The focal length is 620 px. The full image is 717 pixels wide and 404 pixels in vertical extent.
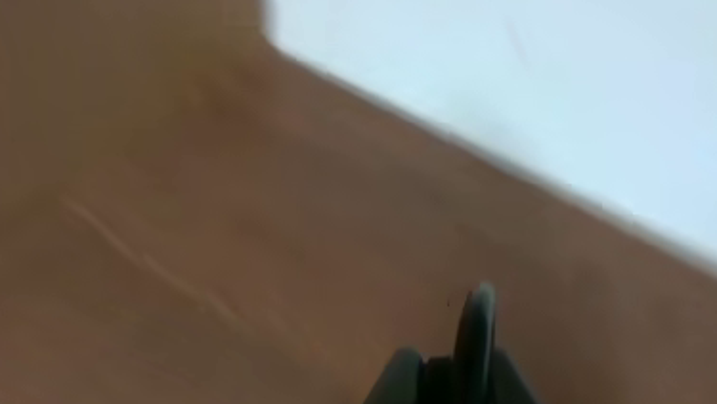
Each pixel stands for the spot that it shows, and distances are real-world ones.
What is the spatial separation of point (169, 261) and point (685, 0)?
1.837ft

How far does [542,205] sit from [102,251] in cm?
47.8

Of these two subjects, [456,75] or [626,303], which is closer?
[626,303]

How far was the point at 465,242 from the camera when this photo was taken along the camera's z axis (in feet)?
2.258

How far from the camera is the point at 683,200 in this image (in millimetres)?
656

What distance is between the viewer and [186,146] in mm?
765

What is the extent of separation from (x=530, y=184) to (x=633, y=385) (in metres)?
0.265

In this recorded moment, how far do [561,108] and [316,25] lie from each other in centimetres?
34.2

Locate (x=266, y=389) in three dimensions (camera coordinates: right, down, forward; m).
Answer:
(-0.078, 0.165, 0.579)

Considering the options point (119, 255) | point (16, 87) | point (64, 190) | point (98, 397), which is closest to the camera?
point (98, 397)

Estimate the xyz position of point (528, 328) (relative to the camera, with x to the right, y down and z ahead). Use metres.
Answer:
(0.173, 0.128, 0.621)

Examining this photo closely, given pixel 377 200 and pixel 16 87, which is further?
pixel 377 200

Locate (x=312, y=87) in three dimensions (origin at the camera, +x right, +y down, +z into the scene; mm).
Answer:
(-59, -155, 845)

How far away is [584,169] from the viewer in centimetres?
71.1

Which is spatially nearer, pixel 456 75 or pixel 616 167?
pixel 616 167

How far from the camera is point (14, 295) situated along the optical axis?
2.077 ft

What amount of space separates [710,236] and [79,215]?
0.689 meters

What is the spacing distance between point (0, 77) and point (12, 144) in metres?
0.074

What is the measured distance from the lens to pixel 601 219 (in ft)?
2.351

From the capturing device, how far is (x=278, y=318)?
625 millimetres

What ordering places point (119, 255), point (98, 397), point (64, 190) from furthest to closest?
1. point (64, 190)
2. point (119, 255)
3. point (98, 397)

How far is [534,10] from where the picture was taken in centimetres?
61.9

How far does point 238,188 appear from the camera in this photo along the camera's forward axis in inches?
28.59
